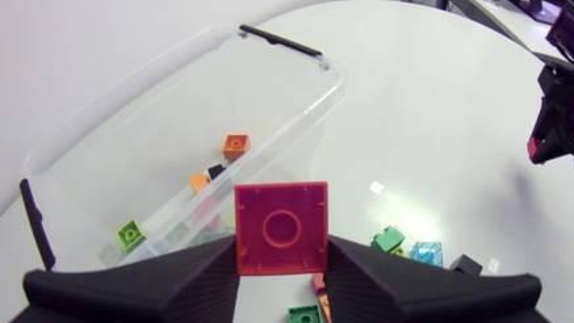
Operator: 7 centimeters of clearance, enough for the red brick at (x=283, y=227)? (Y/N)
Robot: Y.
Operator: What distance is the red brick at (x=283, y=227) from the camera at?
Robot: 10.0 centimeters.
